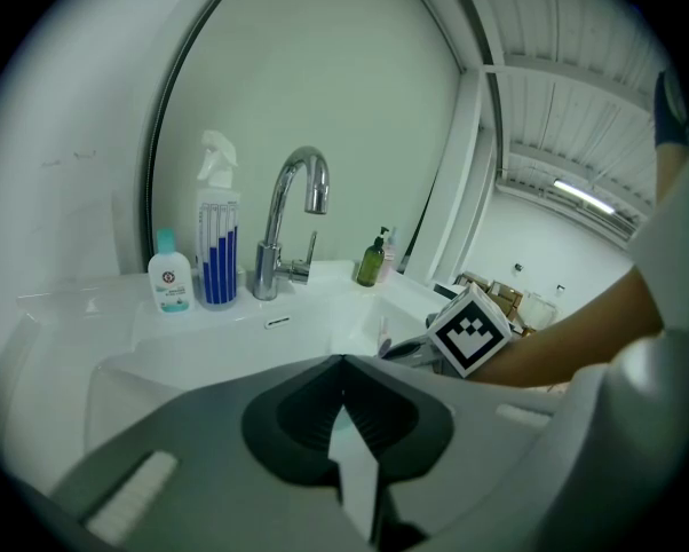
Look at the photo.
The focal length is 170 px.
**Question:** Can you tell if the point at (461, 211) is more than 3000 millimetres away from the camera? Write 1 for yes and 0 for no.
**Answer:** 0

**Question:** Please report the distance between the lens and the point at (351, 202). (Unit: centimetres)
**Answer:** 70.8

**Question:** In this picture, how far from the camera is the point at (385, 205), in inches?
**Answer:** 34.7

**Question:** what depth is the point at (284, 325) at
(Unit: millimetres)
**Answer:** 315

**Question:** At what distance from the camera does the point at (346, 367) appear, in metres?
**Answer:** 0.098

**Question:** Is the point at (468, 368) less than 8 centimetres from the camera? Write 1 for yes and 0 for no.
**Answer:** 0

